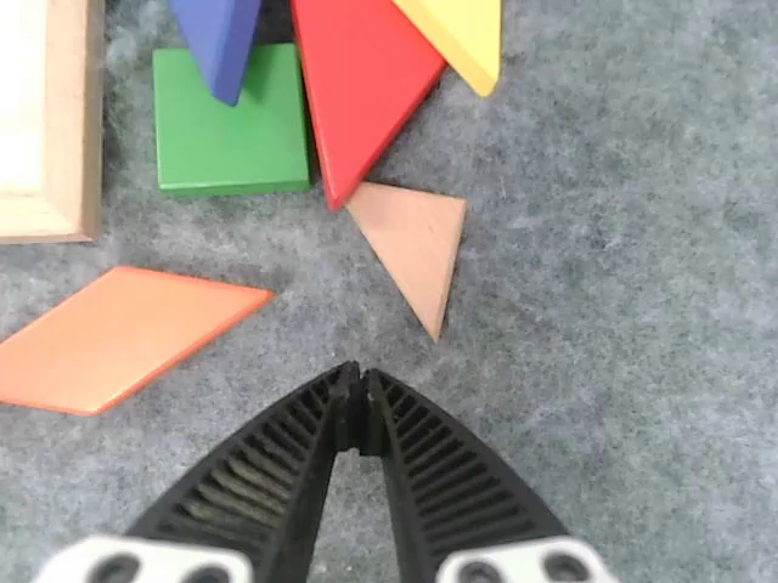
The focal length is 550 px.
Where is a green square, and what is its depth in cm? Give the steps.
Pixel: (232, 122)
Edge pixels: (155, 124), (308, 116)
Span in the image = sqrt((308 - 155)**2 + (124 - 116)**2) = 153 px
True span ~ 3.5 cm
Depth = focal length * true span / span in the image = 550 * 3.5 / 153 = 12.6 cm
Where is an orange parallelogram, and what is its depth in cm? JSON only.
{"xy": [116, 334], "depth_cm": 12.2}
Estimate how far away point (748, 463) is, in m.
0.131
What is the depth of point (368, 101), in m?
0.127
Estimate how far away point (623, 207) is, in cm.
13.4
